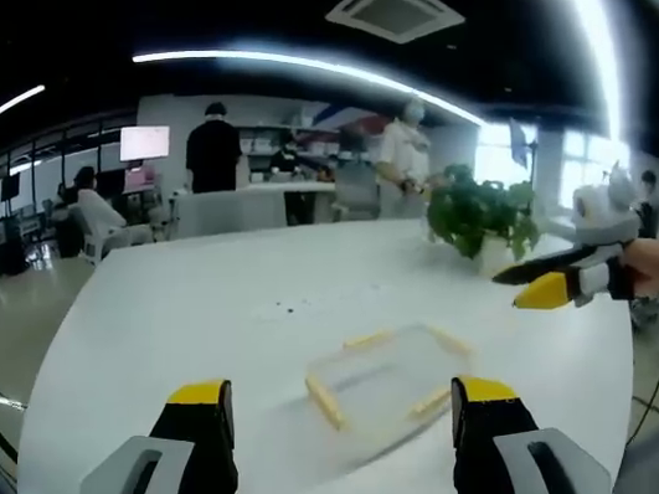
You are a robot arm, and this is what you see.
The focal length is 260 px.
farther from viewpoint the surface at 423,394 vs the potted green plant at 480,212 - the potted green plant at 480,212
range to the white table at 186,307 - 44.7 cm
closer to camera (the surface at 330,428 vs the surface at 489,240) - the surface at 330,428
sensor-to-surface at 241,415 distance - 24.0 cm
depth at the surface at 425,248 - 86.9 cm
